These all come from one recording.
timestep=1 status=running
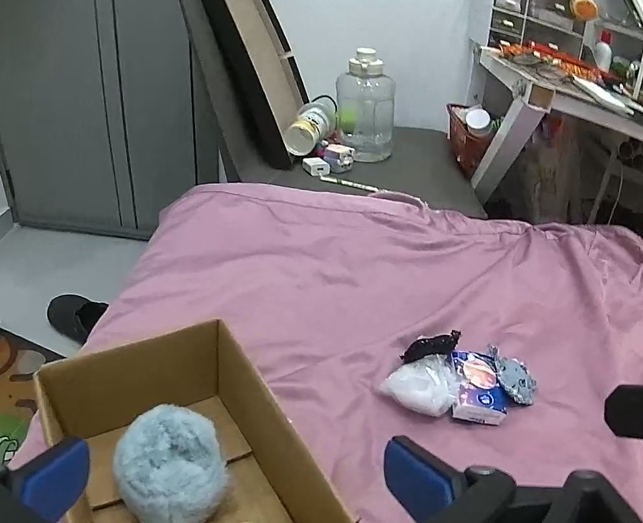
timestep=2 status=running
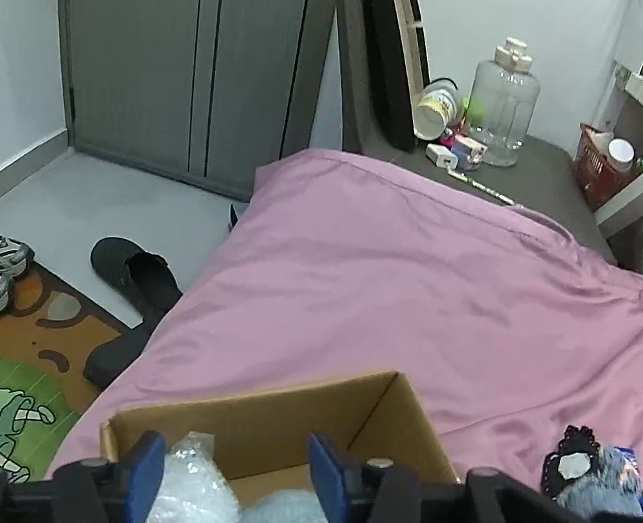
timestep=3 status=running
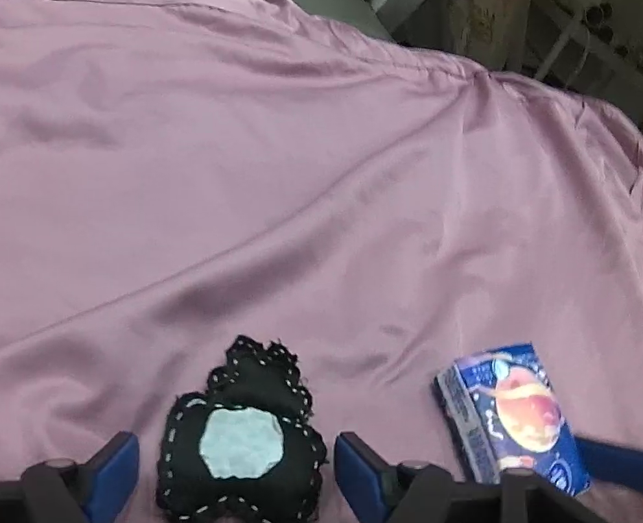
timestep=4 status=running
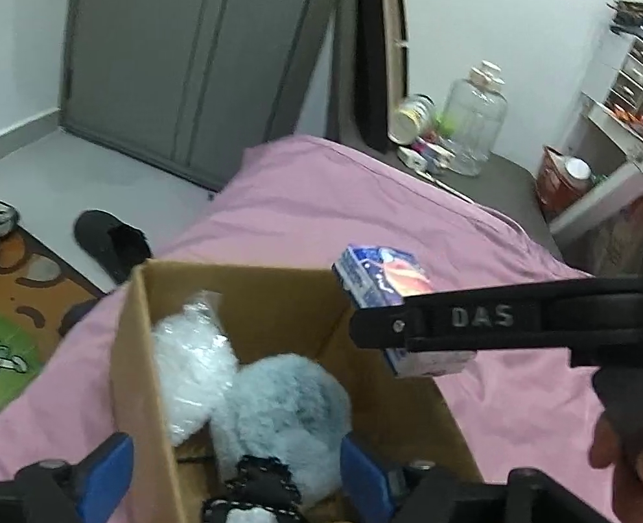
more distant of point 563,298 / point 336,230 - point 336,230
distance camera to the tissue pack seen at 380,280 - 0.237 meters
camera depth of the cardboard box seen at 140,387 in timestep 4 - 0.219 meters
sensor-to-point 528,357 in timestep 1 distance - 0.508 meters
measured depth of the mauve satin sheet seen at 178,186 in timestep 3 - 0.217 meters
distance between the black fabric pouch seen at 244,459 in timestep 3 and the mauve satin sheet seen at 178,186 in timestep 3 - 0.130 meters
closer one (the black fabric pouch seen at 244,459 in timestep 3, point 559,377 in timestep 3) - the black fabric pouch seen at 244,459 in timestep 3
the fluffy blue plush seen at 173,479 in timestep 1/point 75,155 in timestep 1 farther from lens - point 75,155 in timestep 1
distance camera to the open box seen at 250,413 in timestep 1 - 0.369 meters
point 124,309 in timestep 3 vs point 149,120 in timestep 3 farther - point 149,120 in timestep 3
